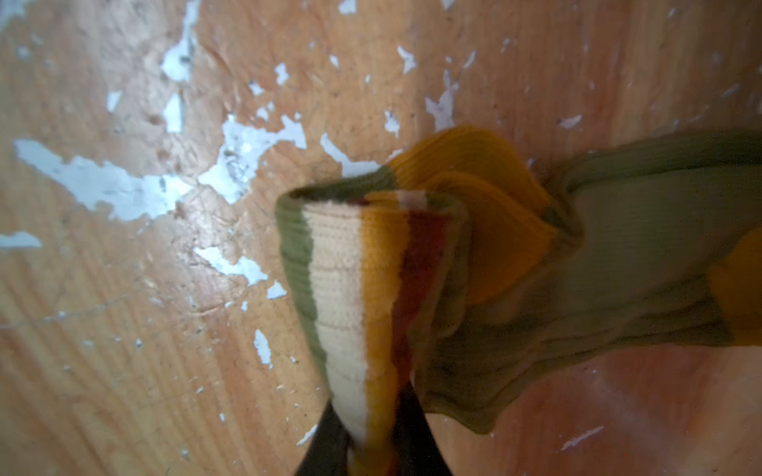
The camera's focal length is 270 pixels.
Measured from the fingertips in the gripper frame, the olive-green sock seen at (618,255) lies 10.1 centimeters to the right, 3.0 centimeters up and 2.9 centimeters forward.
